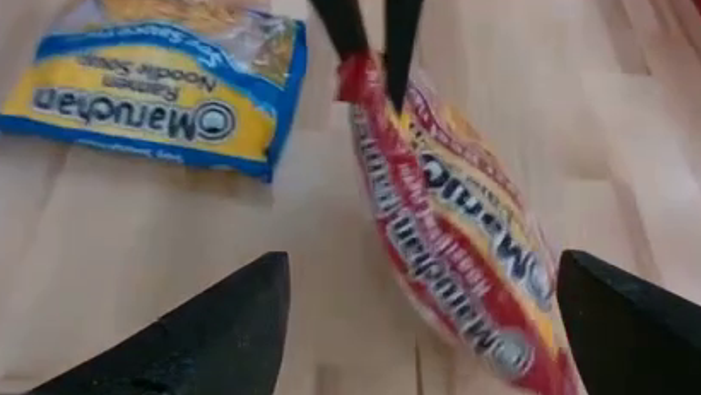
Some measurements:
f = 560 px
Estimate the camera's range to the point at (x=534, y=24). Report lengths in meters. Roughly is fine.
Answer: About 0.39 m from the camera.
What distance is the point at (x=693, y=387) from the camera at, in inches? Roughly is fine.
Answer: Somewhere near 3 in.
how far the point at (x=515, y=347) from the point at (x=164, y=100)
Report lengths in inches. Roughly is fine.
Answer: It comes to 8 in.
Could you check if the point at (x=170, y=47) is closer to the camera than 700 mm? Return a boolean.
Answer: True
